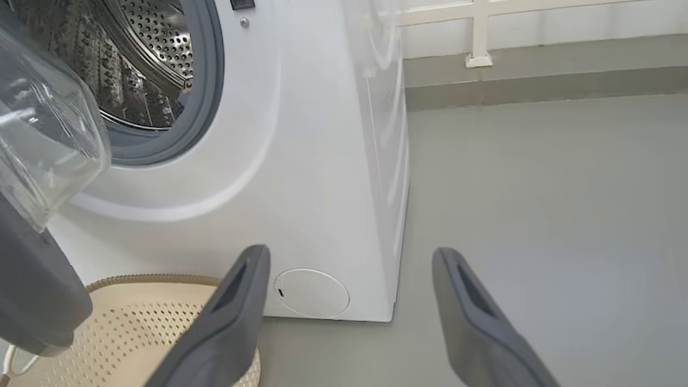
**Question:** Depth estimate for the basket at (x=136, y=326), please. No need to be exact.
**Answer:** 59 cm

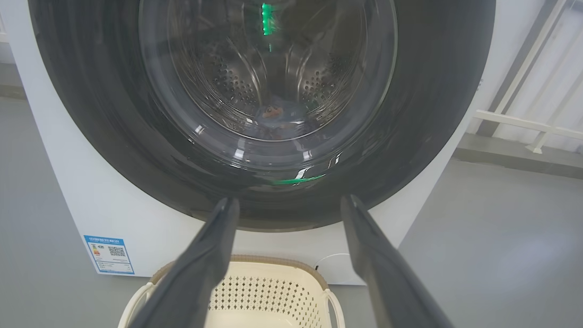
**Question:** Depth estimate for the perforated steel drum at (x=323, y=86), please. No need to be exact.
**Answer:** 34 cm

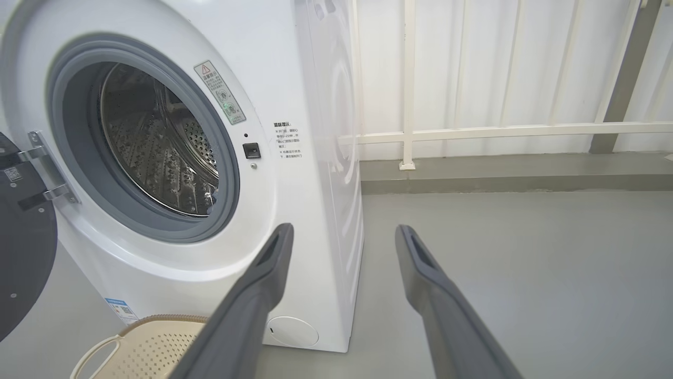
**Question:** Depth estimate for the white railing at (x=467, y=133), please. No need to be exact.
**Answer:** 99 cm

